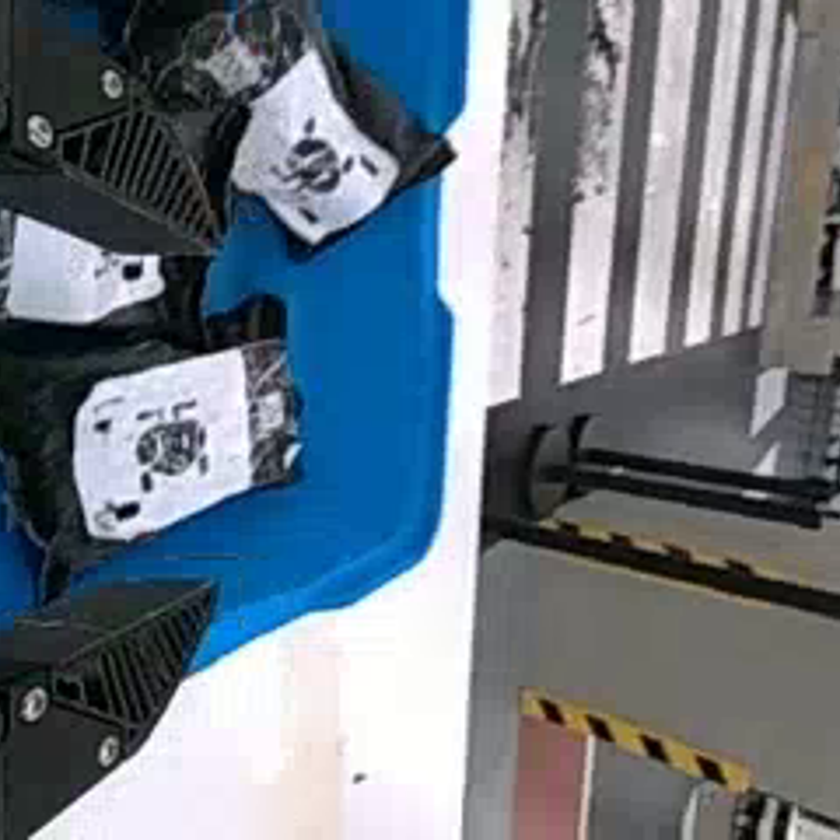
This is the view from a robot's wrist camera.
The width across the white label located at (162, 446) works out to 6 cm.
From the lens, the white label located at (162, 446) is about 26 cm away.
